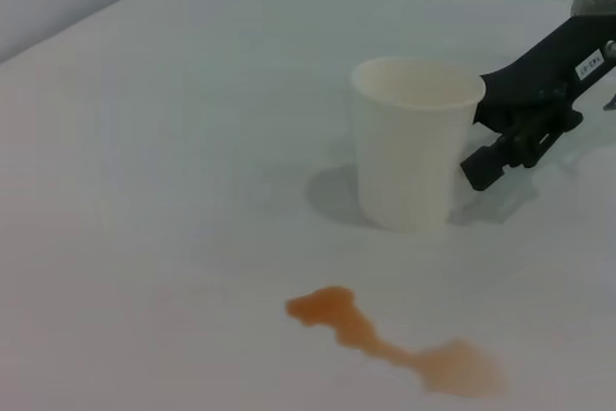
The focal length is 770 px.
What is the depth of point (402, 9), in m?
0.789
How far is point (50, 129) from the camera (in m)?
0.515
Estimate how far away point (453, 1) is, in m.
0.821
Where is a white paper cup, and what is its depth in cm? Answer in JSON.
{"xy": [413, 125], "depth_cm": 38.8}
